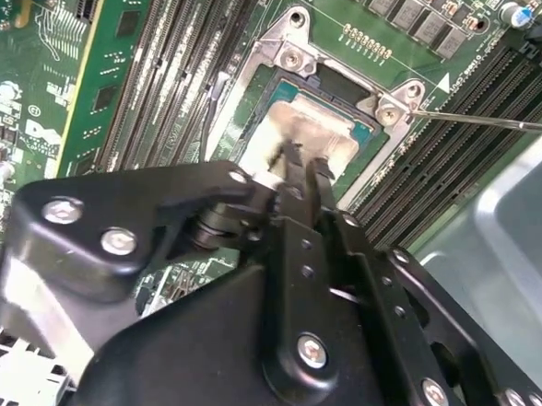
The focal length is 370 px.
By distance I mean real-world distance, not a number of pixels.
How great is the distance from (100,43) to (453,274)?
17.8 cm

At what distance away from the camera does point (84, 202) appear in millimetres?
72

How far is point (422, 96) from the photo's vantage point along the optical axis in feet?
0.493

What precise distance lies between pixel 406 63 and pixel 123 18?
0.106m

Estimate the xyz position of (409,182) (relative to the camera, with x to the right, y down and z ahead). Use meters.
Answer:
(0.067, -0.010, 0.175)

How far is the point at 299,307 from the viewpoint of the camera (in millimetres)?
71

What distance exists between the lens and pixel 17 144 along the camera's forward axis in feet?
0.558

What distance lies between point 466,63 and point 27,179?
8.19 inches

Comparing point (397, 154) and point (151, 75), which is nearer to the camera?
point (151, 75)

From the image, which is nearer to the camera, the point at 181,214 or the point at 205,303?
the point at 205,303

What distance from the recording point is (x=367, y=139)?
0.159m

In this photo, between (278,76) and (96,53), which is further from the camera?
(278,76)

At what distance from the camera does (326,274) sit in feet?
0.283

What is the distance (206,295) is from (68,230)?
2.7cm

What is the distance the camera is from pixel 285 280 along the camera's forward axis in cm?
7.6

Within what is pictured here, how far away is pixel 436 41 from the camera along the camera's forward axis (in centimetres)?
13.7

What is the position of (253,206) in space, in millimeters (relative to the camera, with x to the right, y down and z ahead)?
(-5, 1, 109)

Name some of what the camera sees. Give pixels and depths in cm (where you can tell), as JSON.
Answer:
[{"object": "cpu", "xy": [337, 132], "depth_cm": 15.4}, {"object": "thin wire lever", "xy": [498, 121]}]
